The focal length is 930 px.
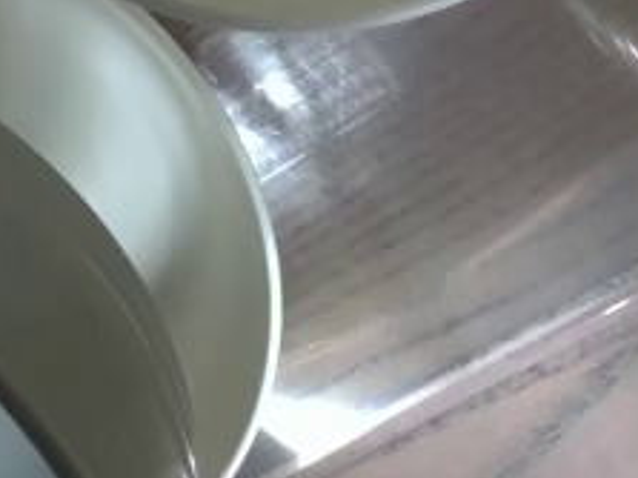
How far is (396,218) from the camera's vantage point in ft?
0.620

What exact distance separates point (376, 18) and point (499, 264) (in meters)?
0.110

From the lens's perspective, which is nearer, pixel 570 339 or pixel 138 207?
pixel 138 207

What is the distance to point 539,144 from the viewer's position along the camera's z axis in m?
0.188

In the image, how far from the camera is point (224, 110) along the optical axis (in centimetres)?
17.6

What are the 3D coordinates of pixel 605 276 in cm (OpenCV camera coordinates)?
(5.7, 0.7, 19.9)

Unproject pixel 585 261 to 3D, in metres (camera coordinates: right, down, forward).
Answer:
(0.052, 0.004, 0.197)

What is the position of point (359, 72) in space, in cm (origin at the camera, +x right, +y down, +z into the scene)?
(0.7, -3.1, 17.8)

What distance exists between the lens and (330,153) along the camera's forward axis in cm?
18.3

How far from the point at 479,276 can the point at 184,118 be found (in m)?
0.068

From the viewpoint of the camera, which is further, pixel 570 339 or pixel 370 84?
pixel 570 339

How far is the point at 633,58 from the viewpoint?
18.4 cm

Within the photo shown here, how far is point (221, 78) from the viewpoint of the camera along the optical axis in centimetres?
17.6

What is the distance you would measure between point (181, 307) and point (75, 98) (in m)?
0.045

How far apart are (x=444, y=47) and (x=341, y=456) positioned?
9.0 cm

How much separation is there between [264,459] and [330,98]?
0.081 metres

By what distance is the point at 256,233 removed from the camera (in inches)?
7.11

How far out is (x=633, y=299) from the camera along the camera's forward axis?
202mm

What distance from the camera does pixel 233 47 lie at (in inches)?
6.84

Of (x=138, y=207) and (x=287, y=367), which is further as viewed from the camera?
(x=287, y=367)

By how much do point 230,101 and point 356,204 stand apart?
0.032 metres
